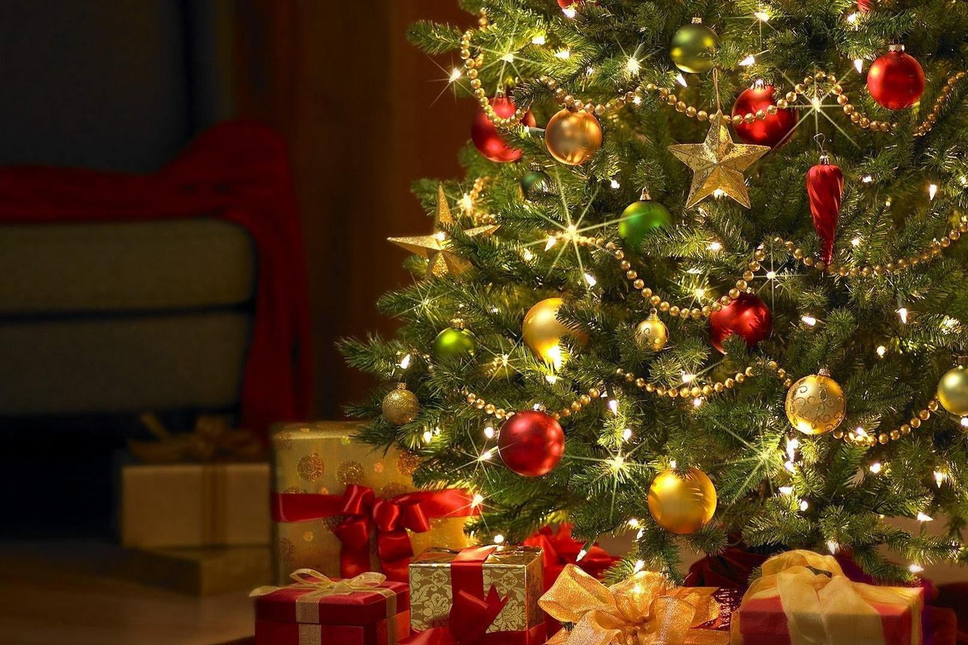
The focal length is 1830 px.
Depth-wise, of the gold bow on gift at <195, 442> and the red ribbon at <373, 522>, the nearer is the red ribbon.
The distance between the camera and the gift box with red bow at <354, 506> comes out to 8.3 feet.
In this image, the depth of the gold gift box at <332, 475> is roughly 8.3 feet.
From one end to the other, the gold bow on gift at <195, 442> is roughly 0.8 feet.
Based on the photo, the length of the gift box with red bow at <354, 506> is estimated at 0.9 feet.
